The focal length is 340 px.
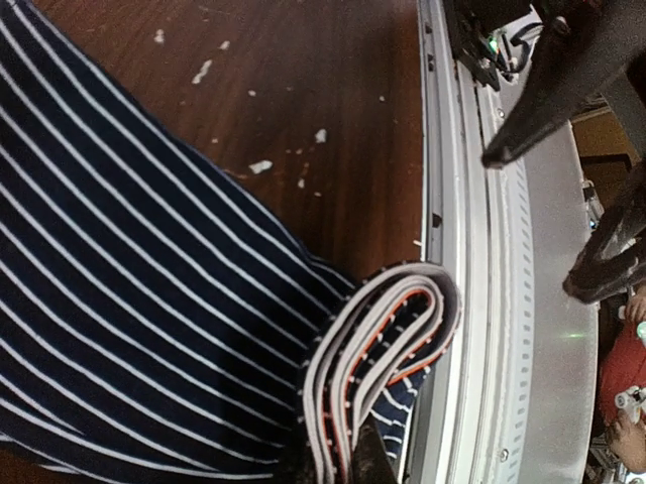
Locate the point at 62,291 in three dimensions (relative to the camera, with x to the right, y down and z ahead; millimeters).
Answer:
(-67, 10, 65)

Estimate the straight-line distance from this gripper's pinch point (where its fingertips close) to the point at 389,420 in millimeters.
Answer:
17

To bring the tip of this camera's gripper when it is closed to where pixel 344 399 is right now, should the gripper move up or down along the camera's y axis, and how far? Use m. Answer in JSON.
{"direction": "up", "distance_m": 0.017}

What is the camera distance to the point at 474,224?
7.93 inches

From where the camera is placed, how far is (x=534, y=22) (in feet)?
0.788

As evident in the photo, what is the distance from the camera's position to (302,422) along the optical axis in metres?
0.070

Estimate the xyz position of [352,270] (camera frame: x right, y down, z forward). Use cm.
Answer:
(0.8, 0.7, 13.2)

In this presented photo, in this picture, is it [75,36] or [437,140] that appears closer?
[75,36]

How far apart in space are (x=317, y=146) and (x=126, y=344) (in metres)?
0.098

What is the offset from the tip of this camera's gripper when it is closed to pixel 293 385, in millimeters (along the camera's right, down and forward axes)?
(-14, -9, 10)

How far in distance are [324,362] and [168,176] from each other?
6.6 cm

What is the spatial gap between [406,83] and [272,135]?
107 millimetres

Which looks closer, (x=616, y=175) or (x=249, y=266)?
(x=249, y=266)

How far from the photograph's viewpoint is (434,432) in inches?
6.22

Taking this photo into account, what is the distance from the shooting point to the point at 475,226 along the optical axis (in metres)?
0.202

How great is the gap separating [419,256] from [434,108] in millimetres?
107

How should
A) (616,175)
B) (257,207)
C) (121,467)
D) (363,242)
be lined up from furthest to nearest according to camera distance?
1. (616,175)
2. (363,242)
3. (257,207)
4. (121,467)

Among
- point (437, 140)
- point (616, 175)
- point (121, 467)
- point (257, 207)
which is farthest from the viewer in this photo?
point (616, 175)

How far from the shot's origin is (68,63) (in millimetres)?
67

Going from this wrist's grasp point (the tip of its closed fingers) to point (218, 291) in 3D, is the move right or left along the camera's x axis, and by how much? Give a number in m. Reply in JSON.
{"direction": "left", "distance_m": 0.034}

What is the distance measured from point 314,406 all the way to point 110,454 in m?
0.058

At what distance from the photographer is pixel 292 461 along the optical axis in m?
0.064

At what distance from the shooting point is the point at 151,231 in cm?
8.3

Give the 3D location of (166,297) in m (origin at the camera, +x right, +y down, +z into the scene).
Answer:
(-0.045, 0.012, 0.083)

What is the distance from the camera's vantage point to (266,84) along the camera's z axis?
0.388ft

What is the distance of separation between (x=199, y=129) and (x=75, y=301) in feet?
0.213

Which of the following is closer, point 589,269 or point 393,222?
point 589,269
